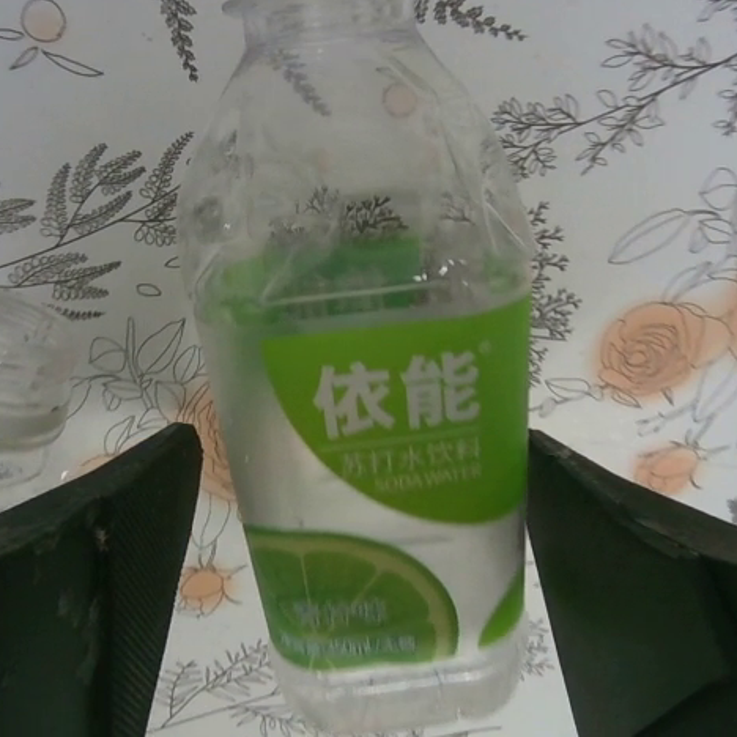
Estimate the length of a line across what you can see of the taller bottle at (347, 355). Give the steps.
Physical size: about 5.3 cm
Edges: (211, 377), (527, 326)
Size in pixels = sqrt((527 - 211)^2 + (377 - 326)^2) = 320 px
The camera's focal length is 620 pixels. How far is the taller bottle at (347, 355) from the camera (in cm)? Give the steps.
Distance from the camera = focal length * physical size / size in pixels = 620 * 5.3 / 320 = 10.3 cm
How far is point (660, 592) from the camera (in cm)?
7.8
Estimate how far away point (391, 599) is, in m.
0.11
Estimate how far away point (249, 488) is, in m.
0.11
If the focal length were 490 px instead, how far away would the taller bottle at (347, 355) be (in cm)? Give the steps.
Distance from the camera = focal length * physical size / size in pixels = 490 * 5.3 / 320 = 8.1 cm
